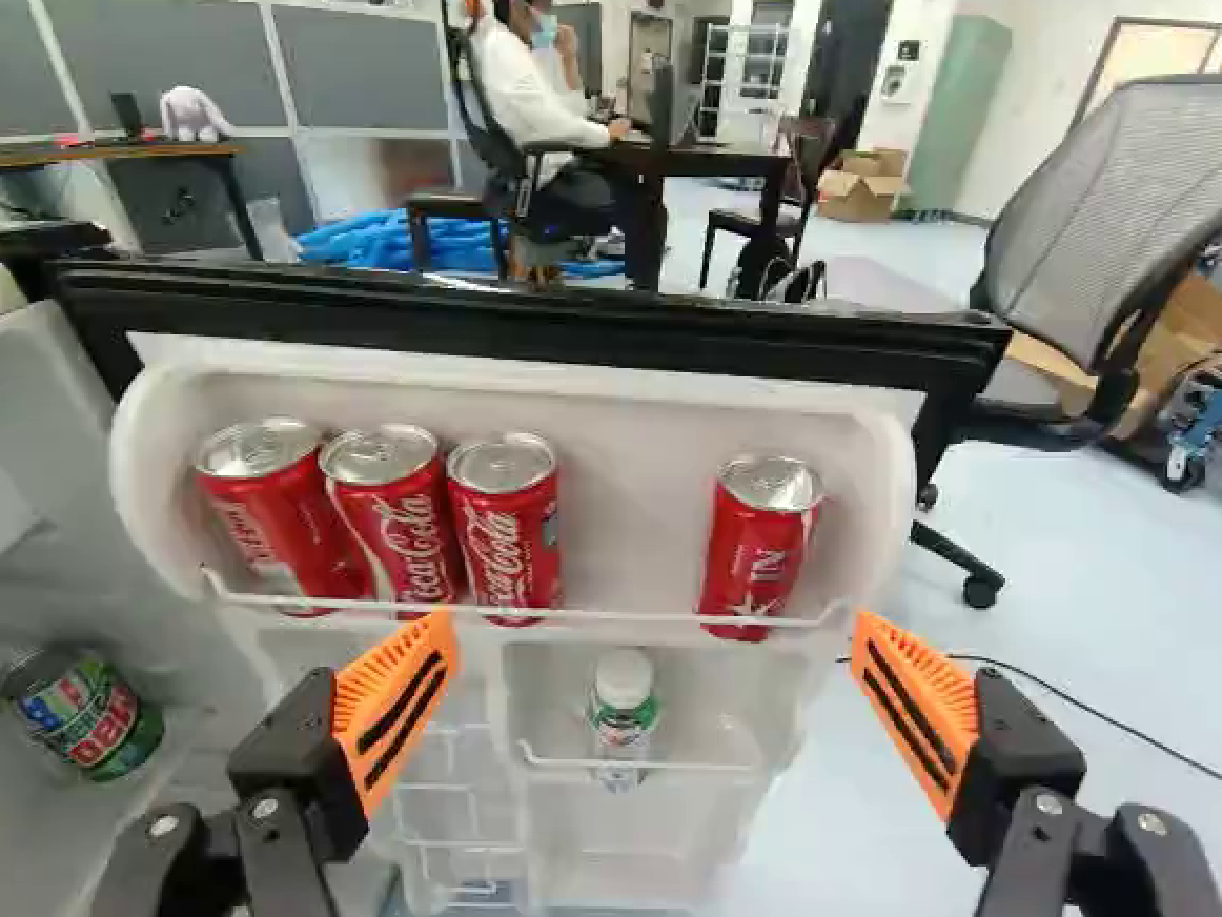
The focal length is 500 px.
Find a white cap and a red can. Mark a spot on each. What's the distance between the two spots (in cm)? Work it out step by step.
White cap: at (625, 667), depth: about 35.7 cm
Red can: at (766, 503), depth: about 24.6 cm
Difference in the image plane: about 13.7 cm
Depth difference = 35.7 - 24.6 = 11.1 cm
Straight-line distance = sqrt(difference in the image plane^2 + depth difference^2) = sqrt(13.7^2 + 11.1^2) = 17.6 cm
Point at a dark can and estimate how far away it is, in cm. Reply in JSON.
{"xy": [78, 709], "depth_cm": 36.9}
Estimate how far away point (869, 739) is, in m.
0.948
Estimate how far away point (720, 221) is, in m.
2.868
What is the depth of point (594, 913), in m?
0.689
